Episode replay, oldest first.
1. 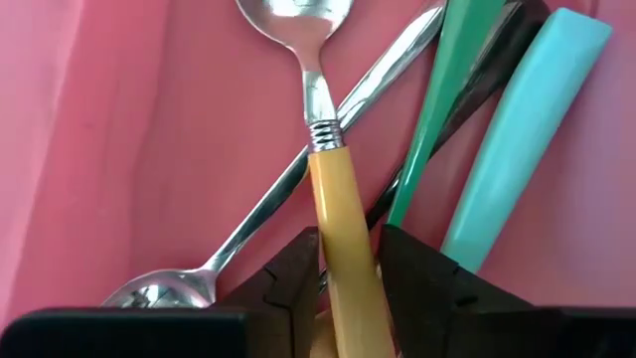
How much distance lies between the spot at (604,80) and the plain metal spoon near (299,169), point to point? Straight line: 10.6 cm.
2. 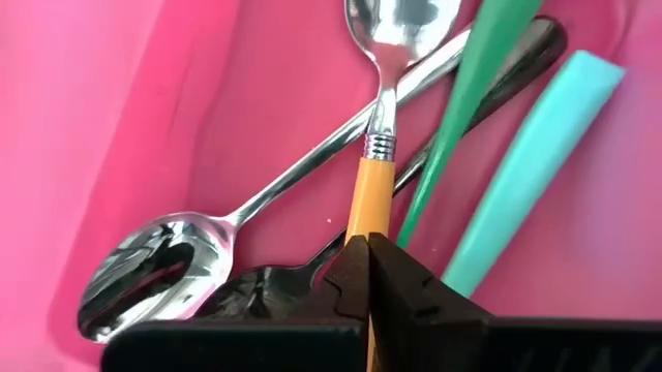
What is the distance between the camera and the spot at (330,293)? 6.7 cm from the camera.
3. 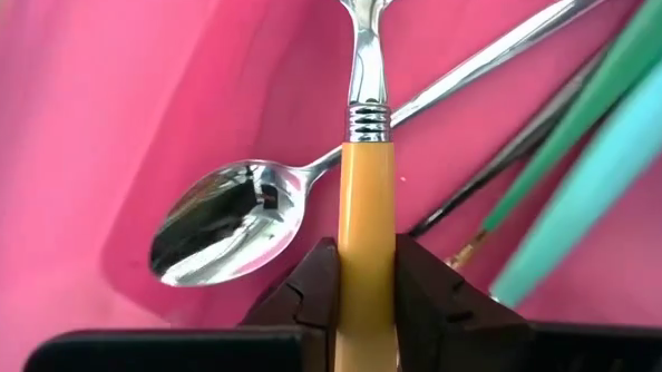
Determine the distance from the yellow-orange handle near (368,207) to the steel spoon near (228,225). Approximately 5.9 cm.
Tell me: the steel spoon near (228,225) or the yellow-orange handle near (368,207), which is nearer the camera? The yellow-orange handle sits closer.
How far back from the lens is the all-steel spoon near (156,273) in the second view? It's about 12.4 cm away.
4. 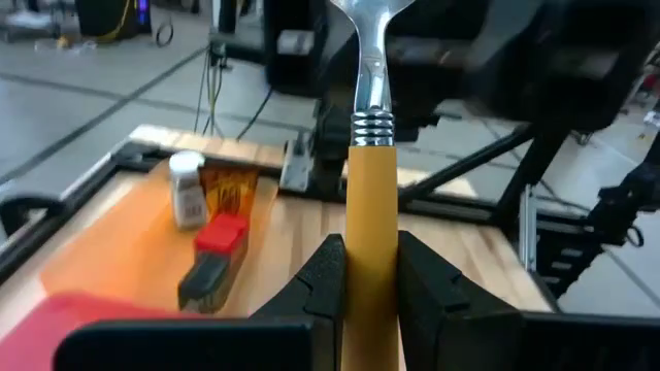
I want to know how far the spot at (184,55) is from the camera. 406.2 cm from the camera.
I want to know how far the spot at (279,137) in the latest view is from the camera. Depth: 271.6 cm.
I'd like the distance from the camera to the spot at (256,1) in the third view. I'd say 13.7 cm.
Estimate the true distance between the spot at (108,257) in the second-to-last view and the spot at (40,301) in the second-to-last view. It comes to 4.1 cm.
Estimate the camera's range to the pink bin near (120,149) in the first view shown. Close to 11.3 cm.
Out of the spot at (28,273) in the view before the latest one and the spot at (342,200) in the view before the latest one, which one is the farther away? The spot at (28,273) in the view before the latest one, it's more distant.
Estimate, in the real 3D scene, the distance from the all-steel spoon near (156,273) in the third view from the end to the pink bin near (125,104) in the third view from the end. That's roughly 7.0 cm.
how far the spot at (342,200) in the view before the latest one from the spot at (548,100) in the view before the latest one 9.1 cm
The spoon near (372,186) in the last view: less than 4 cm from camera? Nope
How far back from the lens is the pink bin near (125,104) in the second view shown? I'd estimate 13.5 cm.
